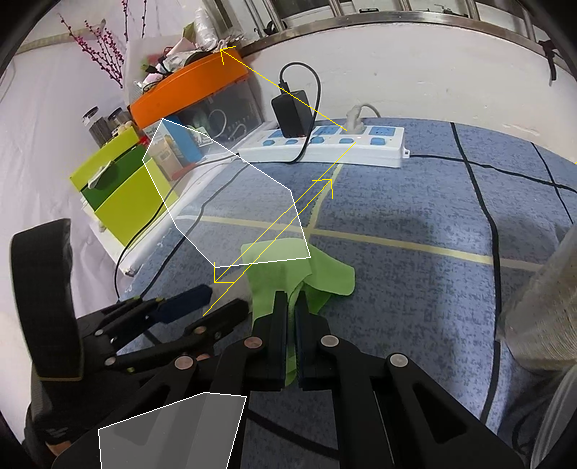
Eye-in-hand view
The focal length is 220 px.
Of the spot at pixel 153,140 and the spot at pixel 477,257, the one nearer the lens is the spot at pixel 477,257.
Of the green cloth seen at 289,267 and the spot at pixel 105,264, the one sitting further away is the spot at pixel 105,264.
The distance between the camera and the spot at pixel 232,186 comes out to 31 cm.
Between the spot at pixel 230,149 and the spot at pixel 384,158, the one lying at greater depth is the spot at pixel 230,149.
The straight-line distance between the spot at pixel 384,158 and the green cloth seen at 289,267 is 19 cm.
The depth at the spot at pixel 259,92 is 48 cm.
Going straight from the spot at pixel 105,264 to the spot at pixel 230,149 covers 83 cm.
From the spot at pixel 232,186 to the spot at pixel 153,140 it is 33 cm.
